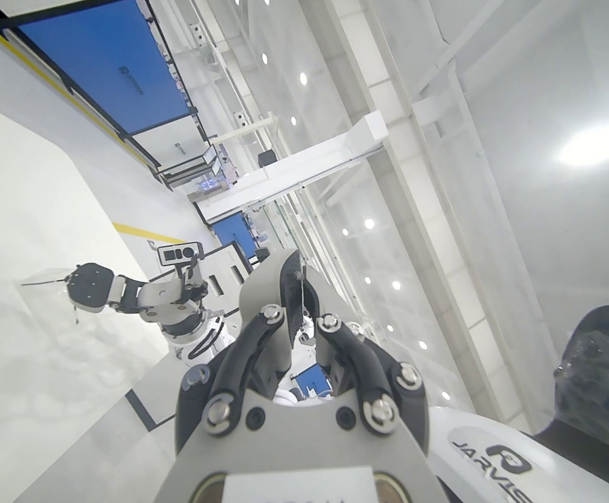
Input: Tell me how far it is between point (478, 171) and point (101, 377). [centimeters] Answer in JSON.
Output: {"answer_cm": 303.8}
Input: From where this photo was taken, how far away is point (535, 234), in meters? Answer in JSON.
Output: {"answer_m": 1.904}
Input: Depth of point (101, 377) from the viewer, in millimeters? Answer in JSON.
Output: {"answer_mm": 334}
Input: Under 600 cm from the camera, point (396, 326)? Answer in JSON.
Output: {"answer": true}
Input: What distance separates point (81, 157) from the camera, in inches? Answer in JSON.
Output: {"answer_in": 59.9}
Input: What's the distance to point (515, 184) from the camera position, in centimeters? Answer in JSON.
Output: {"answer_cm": 189.4}
